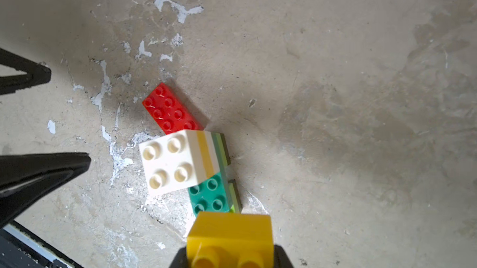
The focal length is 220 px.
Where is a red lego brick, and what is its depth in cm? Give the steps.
Location: (166, 110)
Edges: (159, 125), (182, 105)
Apparent size = sqrt((182 - 159)**2 + (125 - 105)**2) = 30 px
Physical size ~ 3.3 cm
Distance from the camera = focal length * physical size / apparent size = 220 * 3.3 / 30 = 24.2 cm
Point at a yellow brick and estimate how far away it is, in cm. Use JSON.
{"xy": [230, 239], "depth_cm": 7.9}
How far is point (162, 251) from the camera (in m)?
0.254
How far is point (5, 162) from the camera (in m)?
0.121
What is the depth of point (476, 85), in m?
0.205
